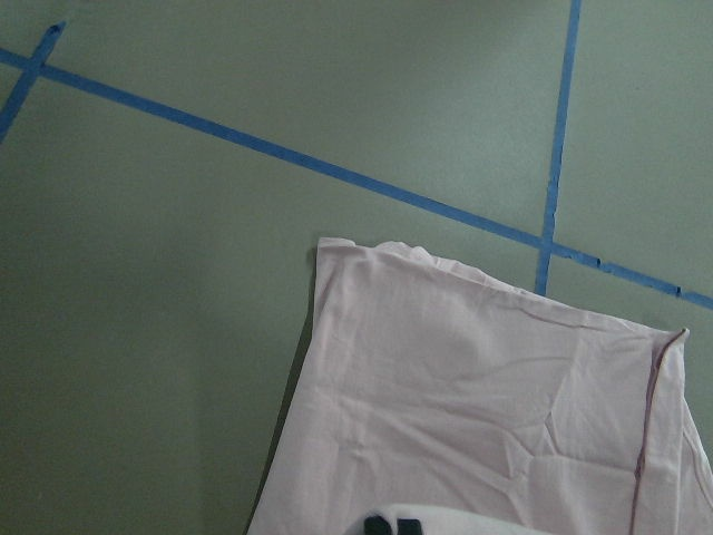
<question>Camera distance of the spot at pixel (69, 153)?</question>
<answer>The spot at pixel (69, 153) sits about 35.0 cm away.</answer>
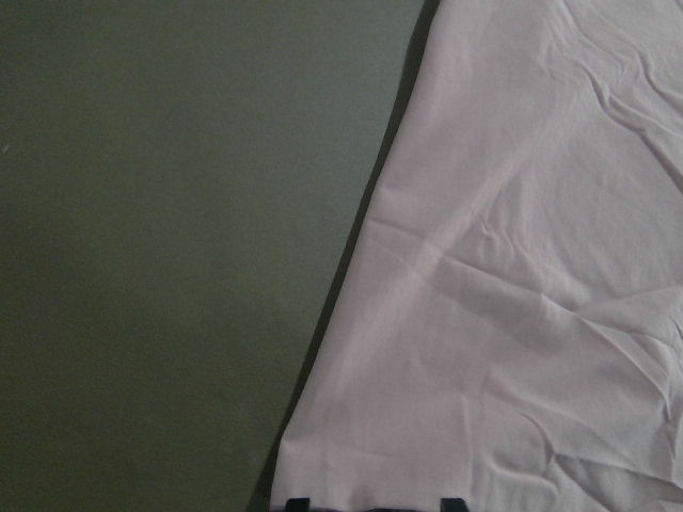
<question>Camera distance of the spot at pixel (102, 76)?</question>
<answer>The spot at pixel (102, 76) sits about 17.7 cm away.</answer>
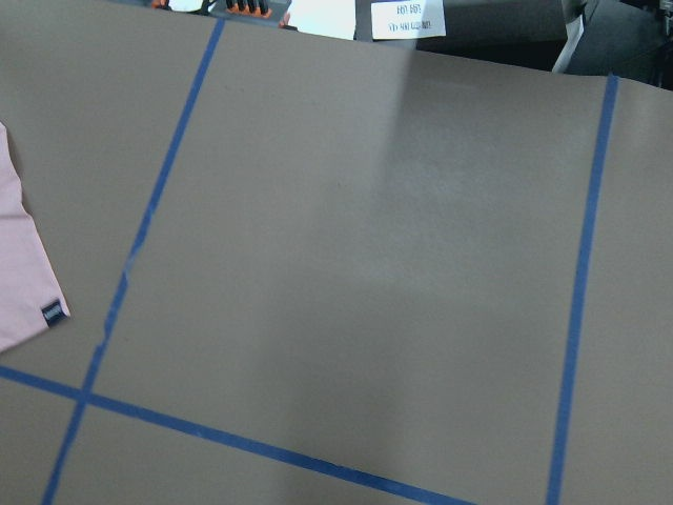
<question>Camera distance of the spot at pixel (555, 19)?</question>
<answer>The spot at pixel (555, 19) sits about 50.3 cm away.</answer>
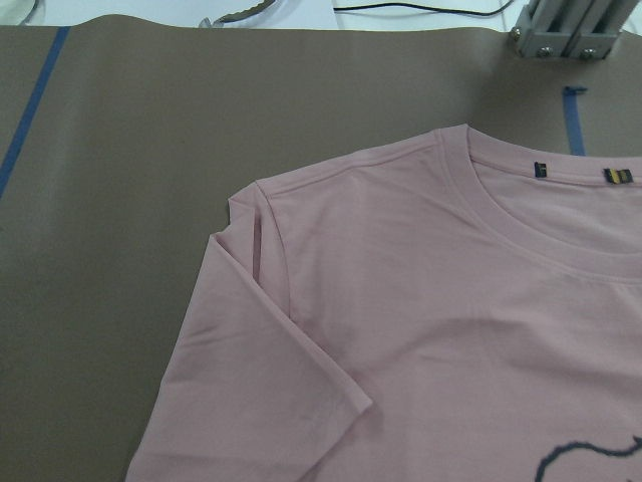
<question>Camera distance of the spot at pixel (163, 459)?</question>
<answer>The spot at pixel (163, 459) sits about 24.5 cm away.</answer>
